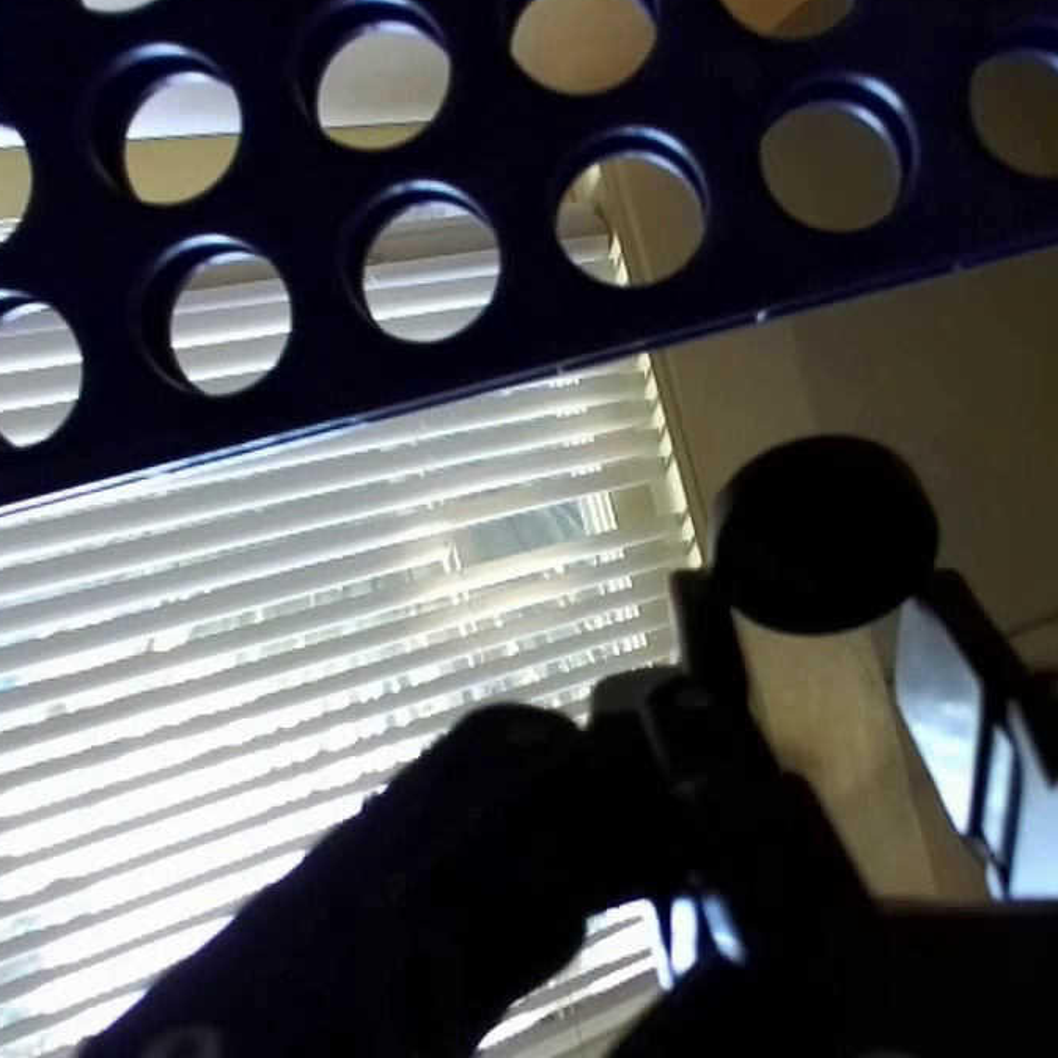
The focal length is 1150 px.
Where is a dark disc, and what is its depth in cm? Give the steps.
Position in the image: (827, 524)
Endpoints: (718, 524), (937, 546)
Apparent size = sqrt((937 - 718)^2 + (546 - 524)^2) = 220 px
Actual size: about 3.3 cm
Depth = focal length * actual size / apparent size = 1150 * 3.3 / 220 = 17.2 cm
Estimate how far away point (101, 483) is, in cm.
18.9
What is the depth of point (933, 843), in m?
0.86
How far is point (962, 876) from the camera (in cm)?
87.7
